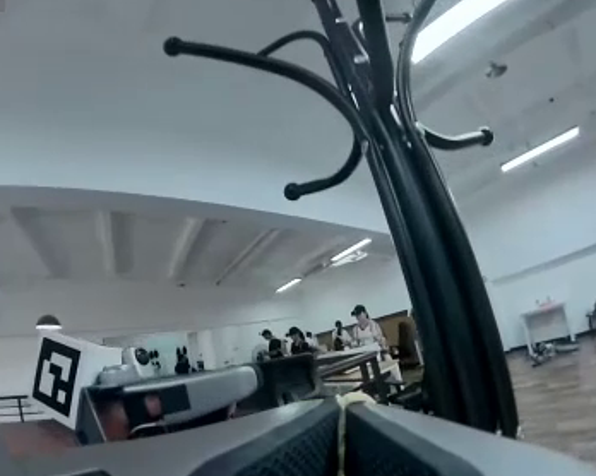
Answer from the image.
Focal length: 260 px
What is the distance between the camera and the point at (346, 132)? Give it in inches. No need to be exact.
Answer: Somewhere near 111 inches.
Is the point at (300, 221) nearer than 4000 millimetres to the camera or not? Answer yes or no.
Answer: yes
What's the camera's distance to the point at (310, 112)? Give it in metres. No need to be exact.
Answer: Approximately 2.59 metres.
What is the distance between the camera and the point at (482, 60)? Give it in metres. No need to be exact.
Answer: Depth: 1.97 metres.
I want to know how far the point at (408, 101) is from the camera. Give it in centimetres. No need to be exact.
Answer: Roughly 20 centimetres.
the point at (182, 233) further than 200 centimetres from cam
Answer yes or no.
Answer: yes
